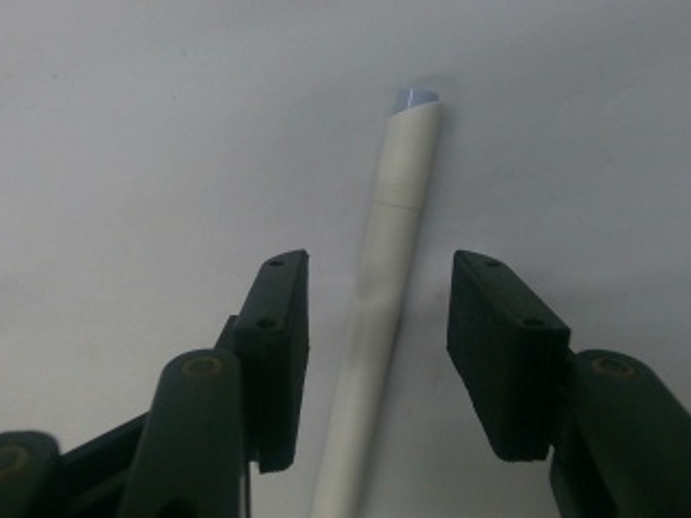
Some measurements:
**Question:** Depth of the spot at pixel (182,385) from the viewer?
A) 6 centimeters
B) 3 centimeters
C) 14 centimeters
D) 1 centimeter
**Answer:** A) 6 centimeters

**Question:** Depth of the spot at pixel (227,372) from the viewer?
A) 1 centimeter
B) 3 centimeters
C) 2 centimeters
D) 7 centimeters
**Answer:** D) 7 centimeters

**Question:** Depth of the spot at pixel (659,206) from the viewer?
A) 12 centimeters
B) 20 centimeters
C) 4 centimeters
D) 7 centimeters
**Answer:** A) 12 centimeters

**Question:** Depth of the spot at pixel (489,145) from the viewer?
A) 12 centimeters
B) 6 centimeters
**Answer:** A) 12 centimeters

**Question:** Depth of the spot at pixel (357,473) from the viewer?
A) 13 centimeters
B) 3 centimeters
C) 4 centimeters
D) 8 centimeters
**Answer:** A) 13 centimeters

**Question:** Depth of the spot at pixel (273,108) from the viewer?
A) 13 centimeters
B) 6 centimeters
**Answer:** A) 13 centimeters

**Question:** The spot at pixel (672,402) is how far from the camera?
A) 6 centimeters
B) 9 centimeters
C) 4 centimeters
D) 3 centimeters
**Answer:** A) 6 centimeters

